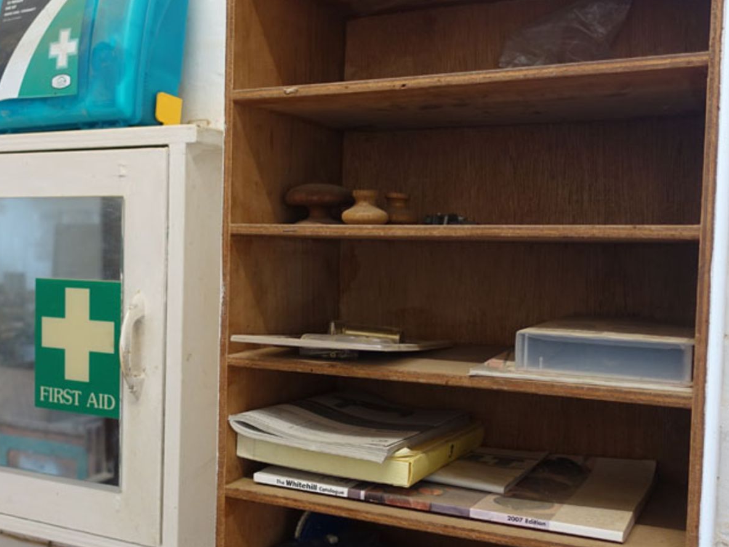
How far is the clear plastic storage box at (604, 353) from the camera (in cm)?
100.7
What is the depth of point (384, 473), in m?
1.154
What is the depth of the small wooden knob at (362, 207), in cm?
116.4
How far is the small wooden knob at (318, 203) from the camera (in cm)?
126.0
